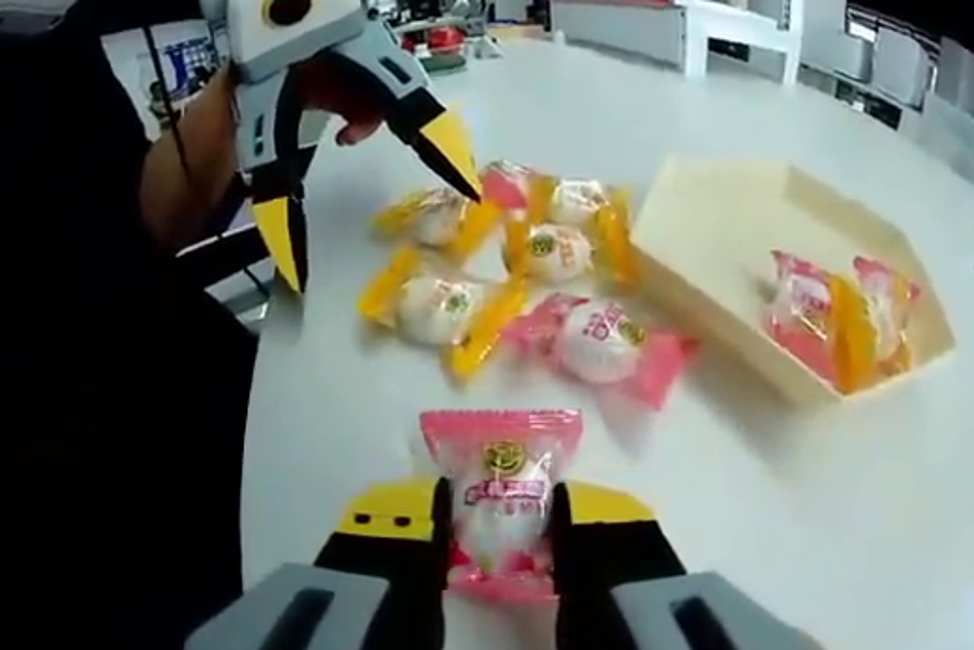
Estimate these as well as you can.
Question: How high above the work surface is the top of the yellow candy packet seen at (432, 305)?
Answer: 2.3 centimetres

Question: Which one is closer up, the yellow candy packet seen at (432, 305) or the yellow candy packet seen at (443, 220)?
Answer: the yellow candy packet seen at (432, 305)

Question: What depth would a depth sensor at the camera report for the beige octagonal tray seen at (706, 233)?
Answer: 21.4 centimetres

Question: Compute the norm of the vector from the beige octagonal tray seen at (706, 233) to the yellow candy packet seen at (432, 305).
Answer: 16.4 centimetres

